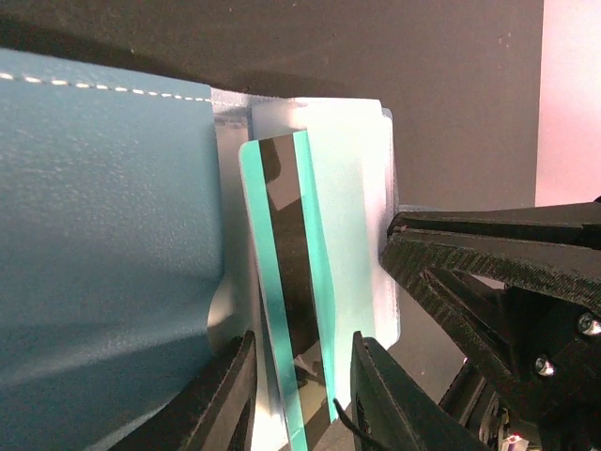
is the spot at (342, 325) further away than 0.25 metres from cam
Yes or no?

no

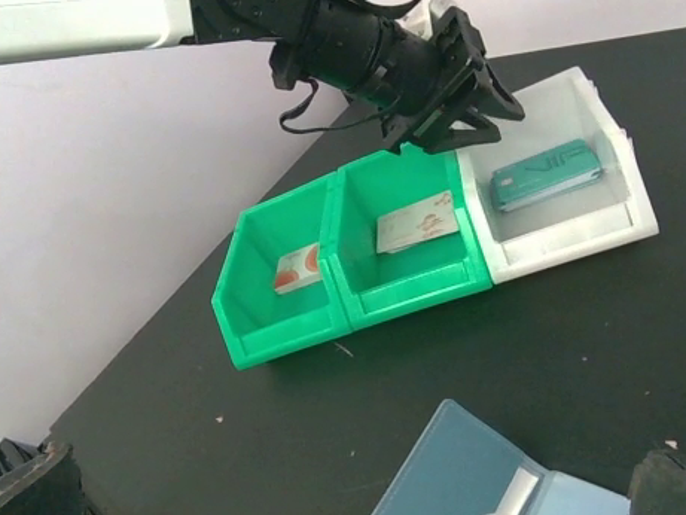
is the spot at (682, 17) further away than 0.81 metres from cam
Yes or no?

no

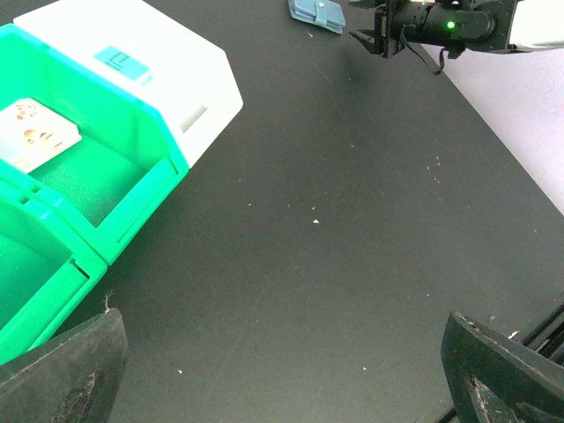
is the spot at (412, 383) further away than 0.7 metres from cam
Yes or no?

no

